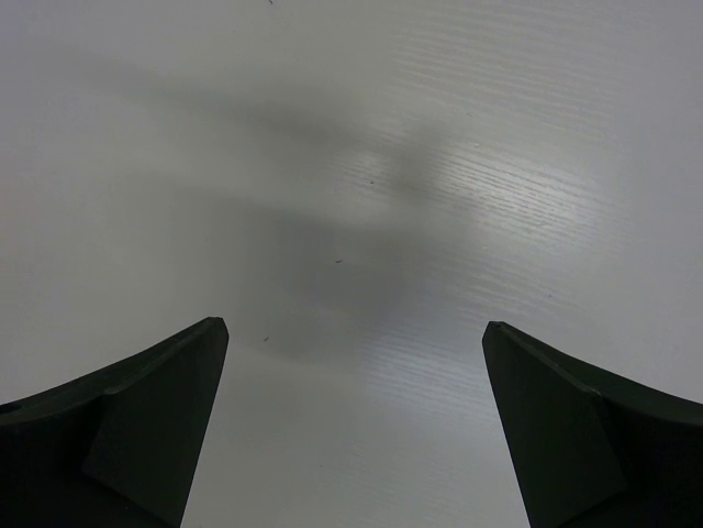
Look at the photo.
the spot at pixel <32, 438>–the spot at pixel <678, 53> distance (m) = 0.279
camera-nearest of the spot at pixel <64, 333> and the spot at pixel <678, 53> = spot at pixel <678, 53>
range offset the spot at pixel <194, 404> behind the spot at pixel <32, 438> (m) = 0.060
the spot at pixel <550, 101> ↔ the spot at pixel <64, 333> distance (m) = 0.323
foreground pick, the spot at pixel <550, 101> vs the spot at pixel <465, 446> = spot at pixel <550, 101>
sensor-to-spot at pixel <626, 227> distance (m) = 0.227
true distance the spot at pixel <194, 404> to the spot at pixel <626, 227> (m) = 0.224
